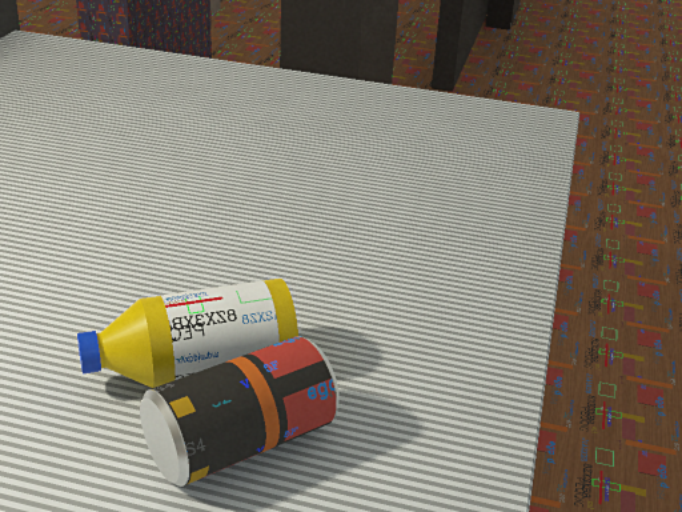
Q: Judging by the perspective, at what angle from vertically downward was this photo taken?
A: 58 deg
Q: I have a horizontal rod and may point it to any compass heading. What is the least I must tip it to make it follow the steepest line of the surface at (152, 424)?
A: 90 deg
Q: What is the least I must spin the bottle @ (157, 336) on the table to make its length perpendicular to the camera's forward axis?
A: 19 deg
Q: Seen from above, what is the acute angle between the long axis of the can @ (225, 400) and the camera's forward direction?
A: 54 deg
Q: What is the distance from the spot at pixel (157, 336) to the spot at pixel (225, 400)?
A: 0.091 metres
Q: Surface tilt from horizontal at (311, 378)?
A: 42 deg
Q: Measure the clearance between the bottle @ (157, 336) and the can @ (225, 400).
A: 0.009 metres
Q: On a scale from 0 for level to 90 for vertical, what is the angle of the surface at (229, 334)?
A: 58 deg
